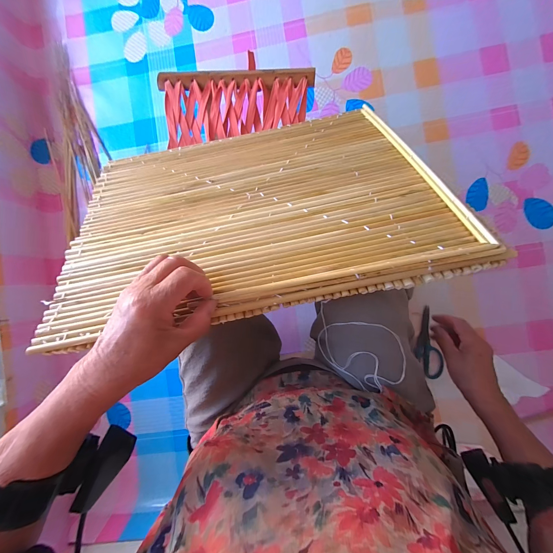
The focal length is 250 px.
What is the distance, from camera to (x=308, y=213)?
313 mm

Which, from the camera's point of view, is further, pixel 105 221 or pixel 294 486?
pixel 105 221

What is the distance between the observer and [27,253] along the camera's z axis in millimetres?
656

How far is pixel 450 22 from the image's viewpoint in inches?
25.38

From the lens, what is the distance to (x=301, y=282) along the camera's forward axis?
9.78 inches

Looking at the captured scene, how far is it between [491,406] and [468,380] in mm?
36

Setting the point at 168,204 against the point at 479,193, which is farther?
the point at 479,193

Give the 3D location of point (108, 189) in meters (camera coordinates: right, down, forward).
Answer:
(-0.262, -0.135, 0.389)

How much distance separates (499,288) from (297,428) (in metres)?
0.678

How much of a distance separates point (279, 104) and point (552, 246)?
739 millimetres

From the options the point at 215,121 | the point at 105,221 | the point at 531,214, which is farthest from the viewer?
the point at 531,214

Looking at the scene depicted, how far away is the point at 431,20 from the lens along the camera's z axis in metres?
0.651

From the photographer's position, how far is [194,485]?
0.709ft

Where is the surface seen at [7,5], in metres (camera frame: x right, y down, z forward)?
(-0.733, -0.739, 0.680)

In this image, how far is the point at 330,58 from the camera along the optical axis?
672 millimetres

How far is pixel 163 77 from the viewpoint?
0.450 m

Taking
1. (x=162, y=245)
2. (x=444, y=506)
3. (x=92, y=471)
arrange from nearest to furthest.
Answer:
(x=444, y=506), (x=92, y=471), (x=162, y=245)

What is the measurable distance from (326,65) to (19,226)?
916 mm

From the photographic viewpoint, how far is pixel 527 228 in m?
0.634

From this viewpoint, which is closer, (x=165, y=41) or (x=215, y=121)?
(x=215, y=121)

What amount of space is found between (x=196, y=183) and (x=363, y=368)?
0.356 m

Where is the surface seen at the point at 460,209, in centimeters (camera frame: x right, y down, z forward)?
(20.6, -7.5, 28.0)

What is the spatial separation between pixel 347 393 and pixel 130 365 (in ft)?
0.789
